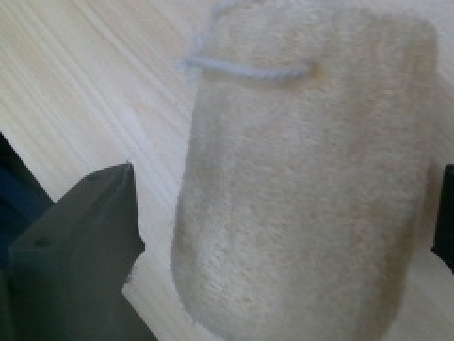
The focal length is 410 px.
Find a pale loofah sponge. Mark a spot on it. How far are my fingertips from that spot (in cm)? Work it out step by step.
Where the fingertips would meet: pixel (282, 185), depth ≈ 11.2 cm
Pale loofah sponge: pixel (304, 185), depth ≈ 8.7 cm
Forward = object depth − fingertip depth = 8.7 − 11.2 = -2.5 cm
Right of the fingertips ≈ 0.3 cm
Down from the fingertips ≈ -0.1 cm
Straight-line distance = √(forward² + right² + down²) = √((-2.5)² + 0.3² + (-0.1)²) = 2.5 cm
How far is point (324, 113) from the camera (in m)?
0.09
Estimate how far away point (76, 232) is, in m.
0.07
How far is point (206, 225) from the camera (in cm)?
9.4
